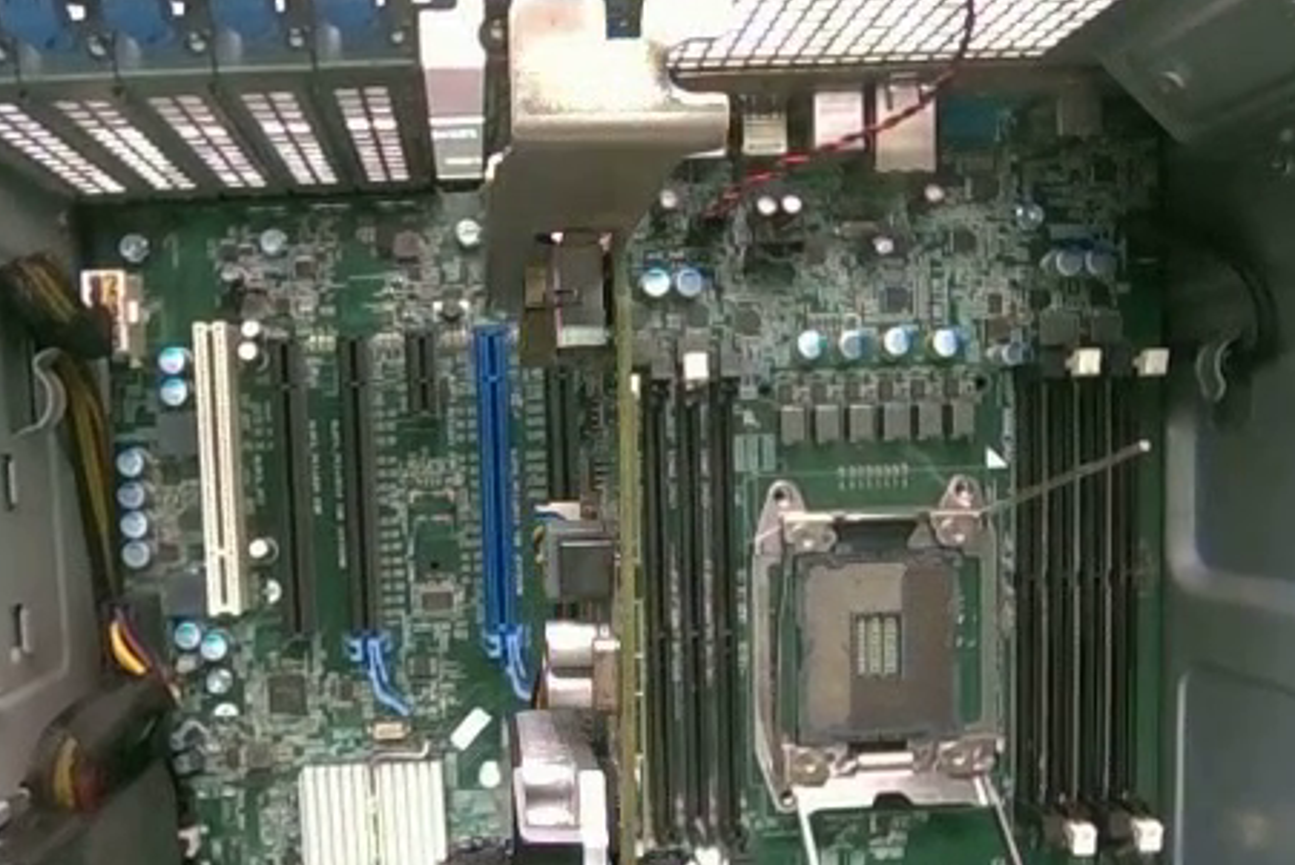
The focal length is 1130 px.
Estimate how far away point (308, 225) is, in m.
0.339
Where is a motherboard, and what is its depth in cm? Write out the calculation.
Pixel: (891, 400)
Opposite edges: (124, 564), (1155, 564)
Span in pixels = 1155 - 124 = 1031 px
Actual span ≈ 31.7 cm
Distance = focal length × actual span / span in pixels = 1130 × 31.7 / 1031 = 34.7 cm
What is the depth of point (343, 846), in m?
0.345
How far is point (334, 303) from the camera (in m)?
0.340
